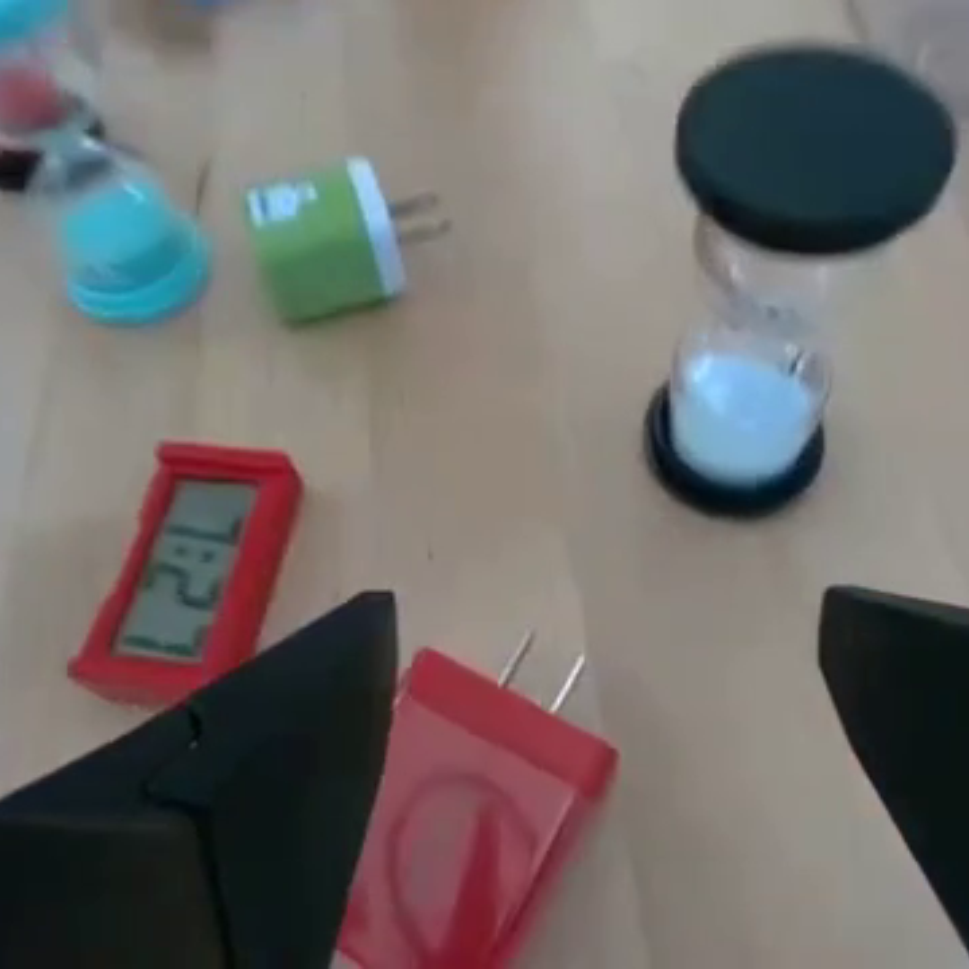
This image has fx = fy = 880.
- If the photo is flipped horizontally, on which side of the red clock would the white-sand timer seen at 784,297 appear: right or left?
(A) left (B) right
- A
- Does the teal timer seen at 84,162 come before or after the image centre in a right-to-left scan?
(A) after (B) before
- A
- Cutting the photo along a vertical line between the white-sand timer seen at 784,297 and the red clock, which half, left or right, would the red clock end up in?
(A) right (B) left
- B
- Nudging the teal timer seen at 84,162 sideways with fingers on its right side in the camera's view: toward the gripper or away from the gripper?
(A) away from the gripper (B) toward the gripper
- A
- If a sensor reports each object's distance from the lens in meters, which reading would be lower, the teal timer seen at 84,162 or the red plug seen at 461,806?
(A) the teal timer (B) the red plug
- B
